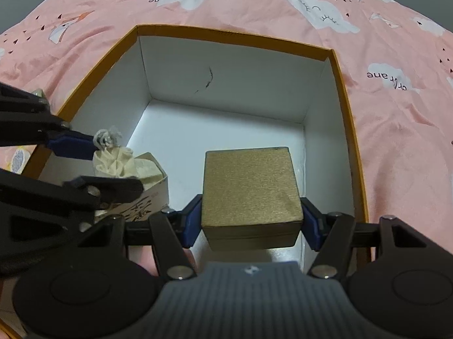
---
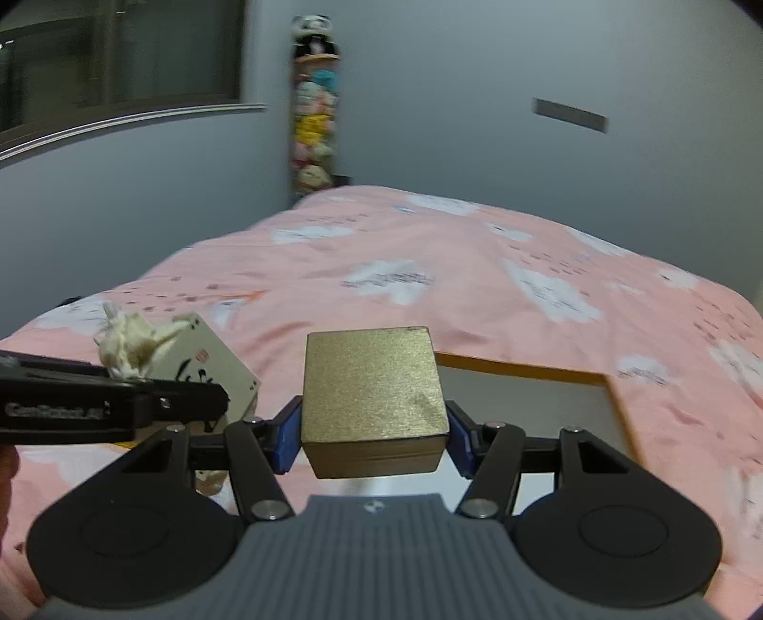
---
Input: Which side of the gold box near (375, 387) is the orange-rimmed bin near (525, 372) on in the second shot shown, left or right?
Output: right
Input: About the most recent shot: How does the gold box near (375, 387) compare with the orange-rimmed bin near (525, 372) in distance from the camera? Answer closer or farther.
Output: closer
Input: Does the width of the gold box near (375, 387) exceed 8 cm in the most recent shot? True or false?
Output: False
